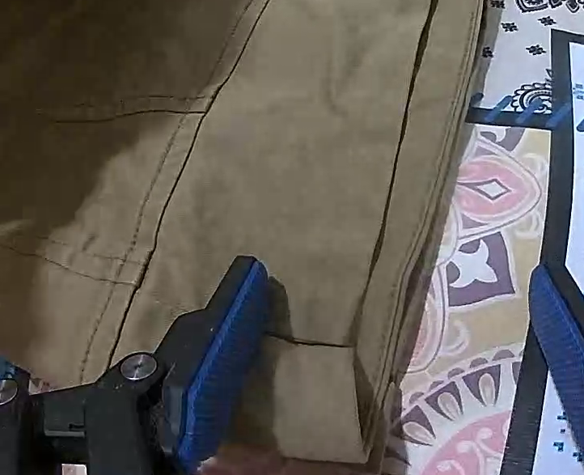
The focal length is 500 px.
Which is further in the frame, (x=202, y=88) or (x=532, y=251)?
(x=202, y=88)

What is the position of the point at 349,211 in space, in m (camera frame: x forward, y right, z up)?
(0.129, 0.015, 0.007)

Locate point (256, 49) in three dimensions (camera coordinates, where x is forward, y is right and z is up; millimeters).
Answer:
(158, -13, 61)

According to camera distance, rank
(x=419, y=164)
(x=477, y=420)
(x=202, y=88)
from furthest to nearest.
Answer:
(x=202, y=88), (x=419, y=164), (x=477, y=420)

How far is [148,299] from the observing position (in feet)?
0.416

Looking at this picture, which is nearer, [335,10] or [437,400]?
[437,400]

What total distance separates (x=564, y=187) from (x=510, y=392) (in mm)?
61

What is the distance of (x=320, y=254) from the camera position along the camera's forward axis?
0.125 meters

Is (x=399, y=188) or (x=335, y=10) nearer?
(x=399, y=188)

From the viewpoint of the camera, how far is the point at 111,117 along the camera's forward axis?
6.28 inches

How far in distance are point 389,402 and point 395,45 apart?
0.353 ft

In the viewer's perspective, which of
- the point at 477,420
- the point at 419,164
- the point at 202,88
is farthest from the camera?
the point at 202,88

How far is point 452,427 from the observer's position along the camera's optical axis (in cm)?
11.2

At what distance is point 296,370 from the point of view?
114mm

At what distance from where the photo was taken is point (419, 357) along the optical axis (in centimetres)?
12.1

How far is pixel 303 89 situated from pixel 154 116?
0.050 m

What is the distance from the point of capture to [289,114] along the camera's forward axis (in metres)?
0.144

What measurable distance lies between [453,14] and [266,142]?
0.263 ft

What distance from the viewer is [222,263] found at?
5.04 inches

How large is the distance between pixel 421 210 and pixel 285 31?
8.0 cm

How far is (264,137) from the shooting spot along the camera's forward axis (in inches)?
5.61

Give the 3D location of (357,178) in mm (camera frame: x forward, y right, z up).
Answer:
(132, 17, 16)

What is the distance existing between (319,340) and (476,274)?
0.144 ft
